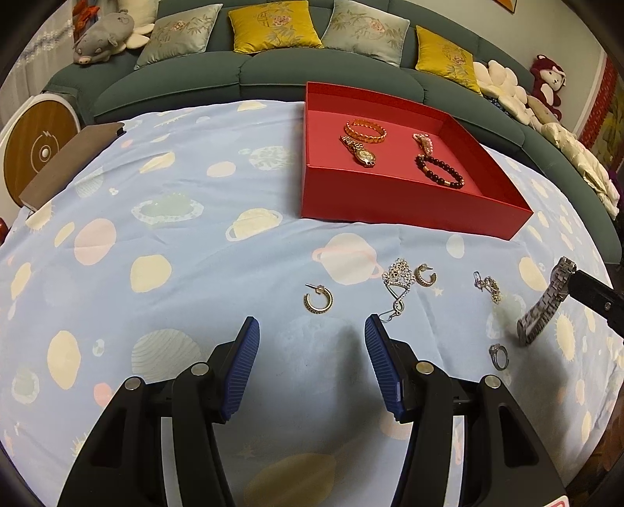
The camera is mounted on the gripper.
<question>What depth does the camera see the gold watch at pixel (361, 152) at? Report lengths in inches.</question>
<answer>Approx. 9.4 in</answer>
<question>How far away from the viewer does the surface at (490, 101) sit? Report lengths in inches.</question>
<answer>Approx. 33.2 in</answer>
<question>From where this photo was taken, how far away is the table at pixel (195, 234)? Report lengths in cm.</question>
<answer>Approx. 16.6 cm</answer>
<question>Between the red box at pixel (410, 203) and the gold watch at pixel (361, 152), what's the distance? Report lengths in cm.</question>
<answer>Approx. 10.3 cm</answer>
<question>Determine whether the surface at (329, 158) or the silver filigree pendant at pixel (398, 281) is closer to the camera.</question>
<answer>The silver filigree pendant at pixel (398, 281)</answer>
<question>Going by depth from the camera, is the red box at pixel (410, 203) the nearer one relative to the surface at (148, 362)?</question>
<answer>Nope</answer>
